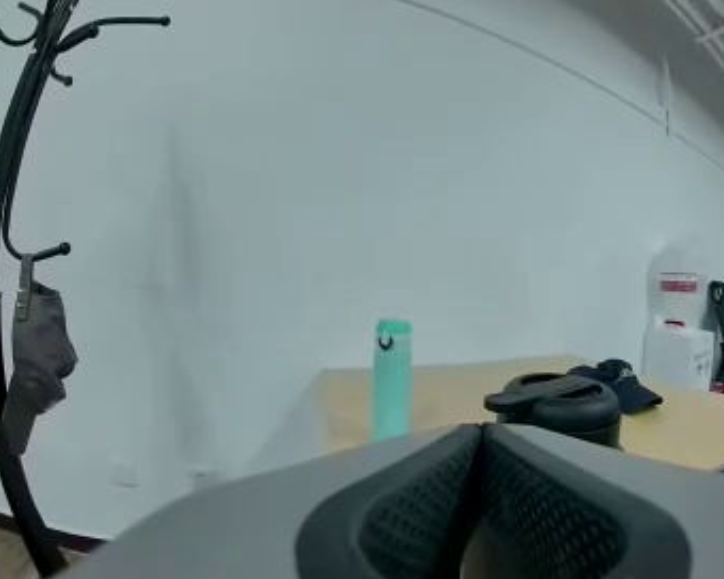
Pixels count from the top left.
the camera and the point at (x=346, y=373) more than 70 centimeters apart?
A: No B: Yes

B

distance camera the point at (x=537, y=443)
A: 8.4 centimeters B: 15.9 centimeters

A

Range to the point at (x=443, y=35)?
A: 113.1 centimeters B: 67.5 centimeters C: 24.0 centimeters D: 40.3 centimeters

A

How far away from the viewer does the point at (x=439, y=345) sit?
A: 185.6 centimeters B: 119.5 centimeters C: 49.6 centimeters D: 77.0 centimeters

B

